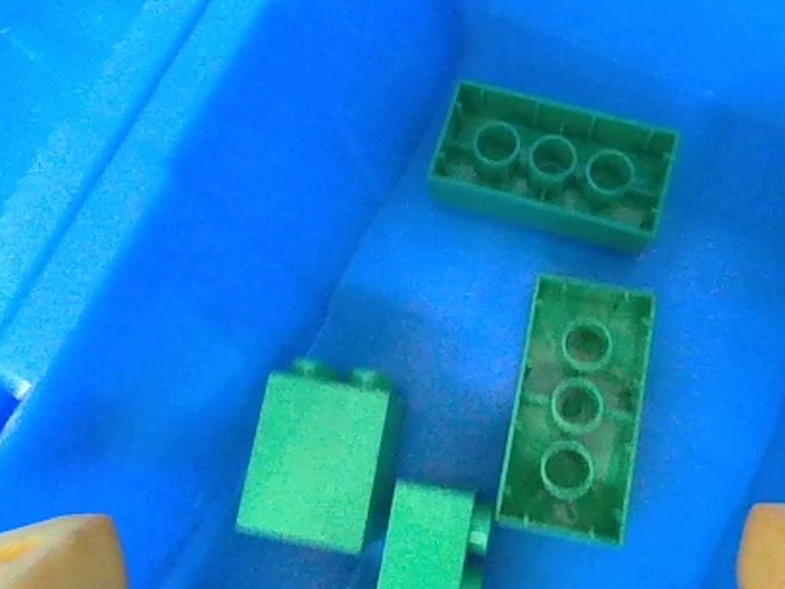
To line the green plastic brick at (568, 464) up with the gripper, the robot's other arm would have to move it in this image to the left.
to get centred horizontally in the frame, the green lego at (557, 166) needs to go left.
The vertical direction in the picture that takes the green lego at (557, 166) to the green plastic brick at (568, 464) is down.
